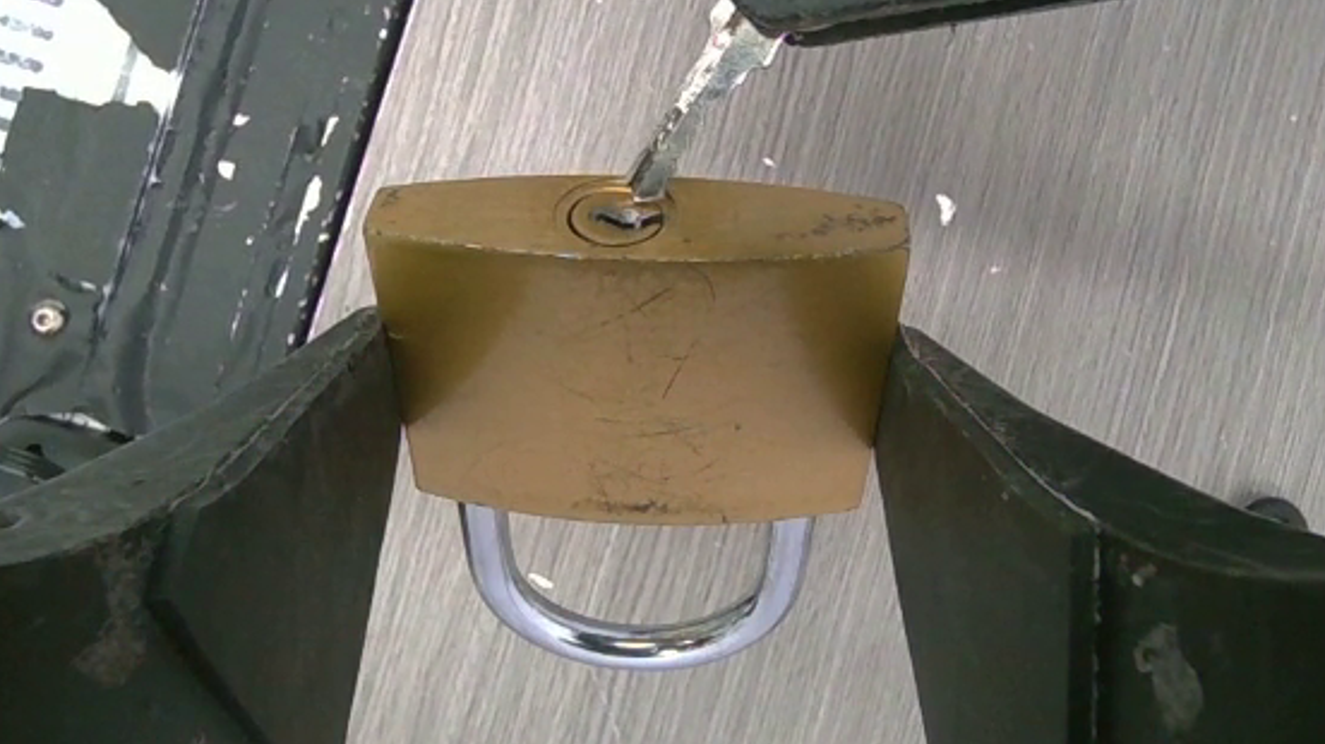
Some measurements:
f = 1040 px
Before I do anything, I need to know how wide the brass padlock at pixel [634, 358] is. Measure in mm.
~64 millimetres
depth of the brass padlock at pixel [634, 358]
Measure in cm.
~13.0 centimetres
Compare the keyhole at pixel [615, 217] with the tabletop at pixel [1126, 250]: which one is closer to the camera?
the keyhole
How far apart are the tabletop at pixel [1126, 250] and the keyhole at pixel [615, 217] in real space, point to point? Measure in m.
~0.288 metres
